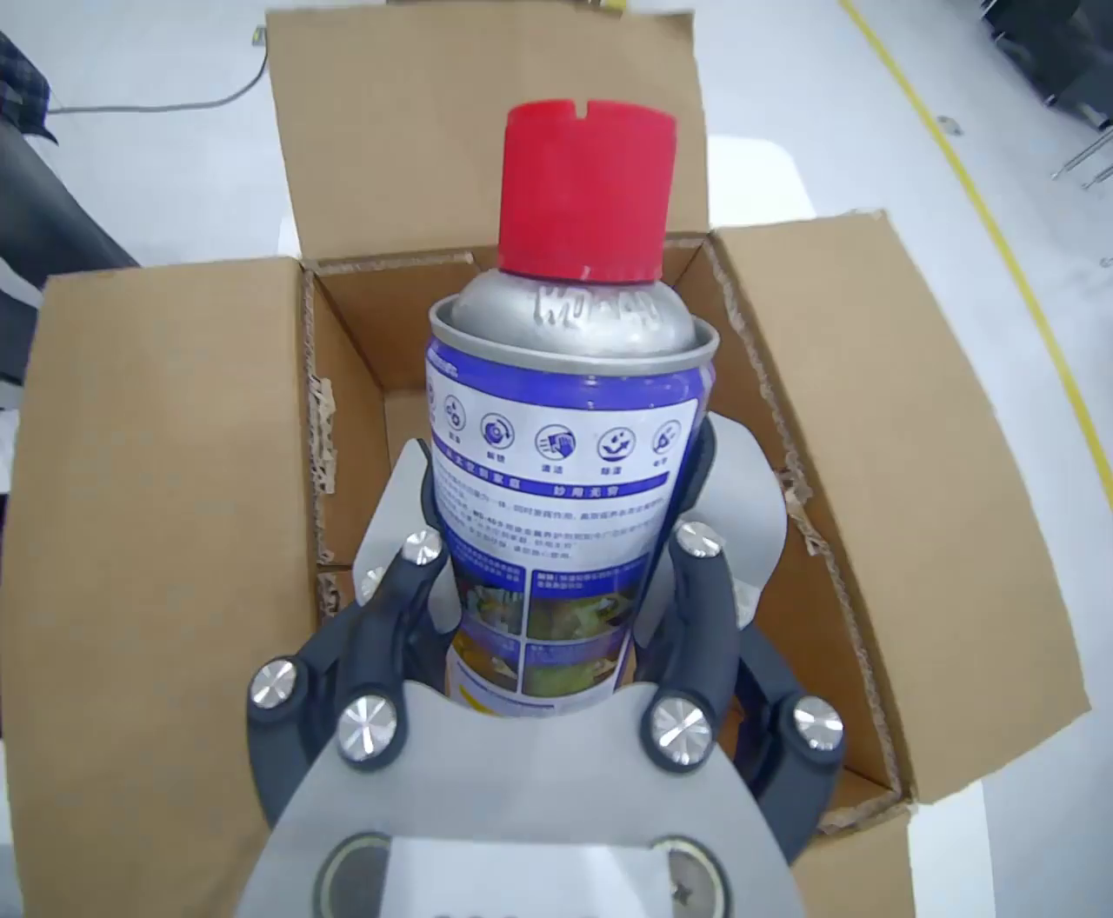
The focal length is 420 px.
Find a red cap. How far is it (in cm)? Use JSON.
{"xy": [585, 186], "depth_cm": 7.1}
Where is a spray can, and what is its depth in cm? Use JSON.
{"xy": [569, 377], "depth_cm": 7.2}
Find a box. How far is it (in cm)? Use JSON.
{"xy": [214, 431], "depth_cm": 17.1}
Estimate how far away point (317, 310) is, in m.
0.209
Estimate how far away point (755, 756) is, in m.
0.067
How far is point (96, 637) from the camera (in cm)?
14.2
